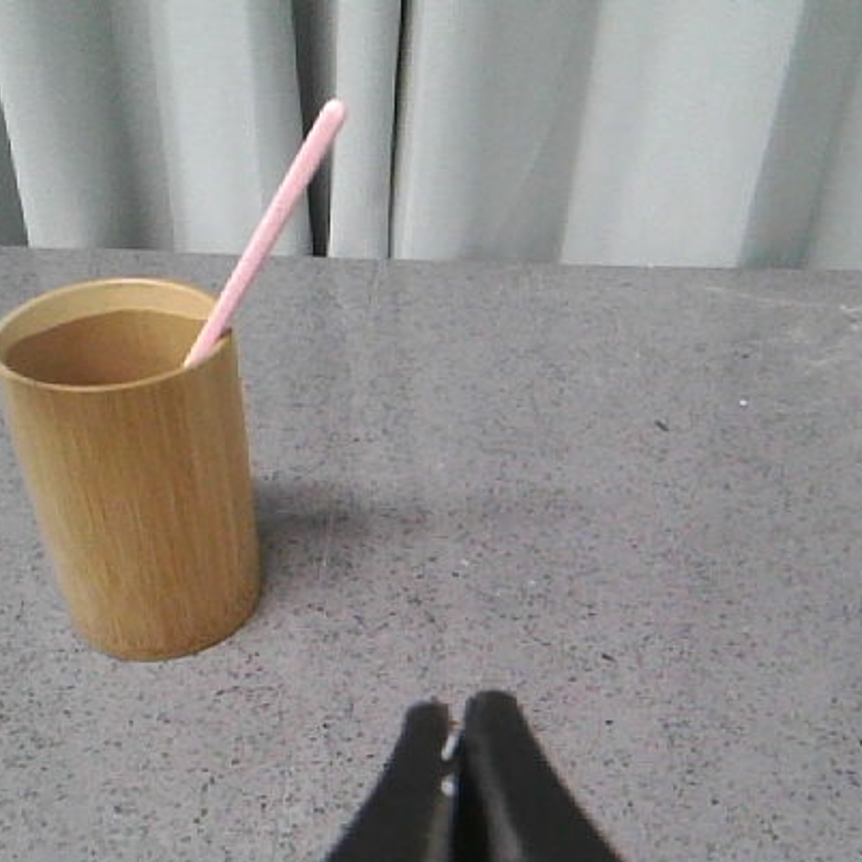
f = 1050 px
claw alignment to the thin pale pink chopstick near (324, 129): left: 4.6 cm and up: 6.0 cm
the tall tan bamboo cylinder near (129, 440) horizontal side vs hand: left
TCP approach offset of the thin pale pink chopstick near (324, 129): 24.5 cm
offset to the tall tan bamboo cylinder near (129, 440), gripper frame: left: 11.4 cm, down: 3.7 cm and forward: 23.7 cm
